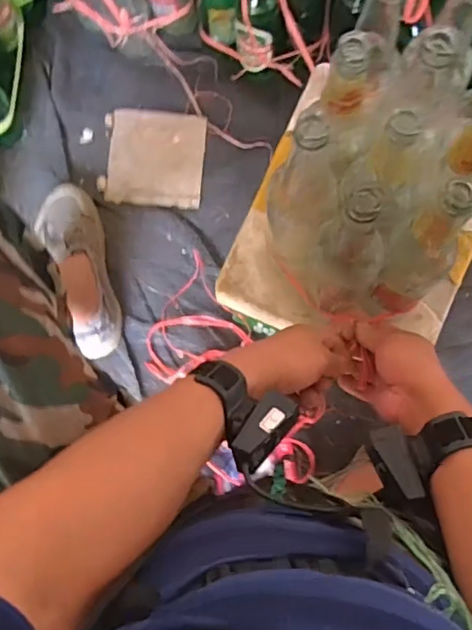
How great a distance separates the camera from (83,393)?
0.43 meters

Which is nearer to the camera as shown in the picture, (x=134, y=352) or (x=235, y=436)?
(x=235, y=436)

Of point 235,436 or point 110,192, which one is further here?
point 110,192

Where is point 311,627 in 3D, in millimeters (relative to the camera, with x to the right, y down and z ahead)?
(35, 146, 241)

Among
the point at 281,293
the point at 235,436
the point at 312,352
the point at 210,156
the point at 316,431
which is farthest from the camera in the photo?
the point at 210,156

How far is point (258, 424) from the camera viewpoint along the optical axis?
43.5 cm

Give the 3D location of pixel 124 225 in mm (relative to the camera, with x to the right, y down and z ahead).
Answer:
(-178, -140, 935)

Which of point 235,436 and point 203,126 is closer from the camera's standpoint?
point 235,436

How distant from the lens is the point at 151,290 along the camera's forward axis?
0.91 m

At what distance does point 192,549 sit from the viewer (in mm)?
340

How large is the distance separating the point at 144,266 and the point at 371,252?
509 millimetres

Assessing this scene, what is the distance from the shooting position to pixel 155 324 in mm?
892

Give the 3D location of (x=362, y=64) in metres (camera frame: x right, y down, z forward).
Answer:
(0.099, -0.189, 0.448)

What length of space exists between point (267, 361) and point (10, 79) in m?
0.69

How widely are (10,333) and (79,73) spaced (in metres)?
0.74

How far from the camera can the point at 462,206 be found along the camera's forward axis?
1.359 feet

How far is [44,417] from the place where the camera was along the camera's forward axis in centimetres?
39.2

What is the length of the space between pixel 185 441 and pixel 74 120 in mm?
754

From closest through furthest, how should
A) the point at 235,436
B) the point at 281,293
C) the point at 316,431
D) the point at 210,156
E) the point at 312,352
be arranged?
the point at 235,436, the point at 312,352, the point at 281,293, the point at 316,431, the point at 210,156

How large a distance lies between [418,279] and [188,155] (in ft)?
1.78

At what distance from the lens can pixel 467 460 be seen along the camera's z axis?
425 millimetres

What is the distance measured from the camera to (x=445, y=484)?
0.43 m

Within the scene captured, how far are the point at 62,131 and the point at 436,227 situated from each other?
730 millimetres
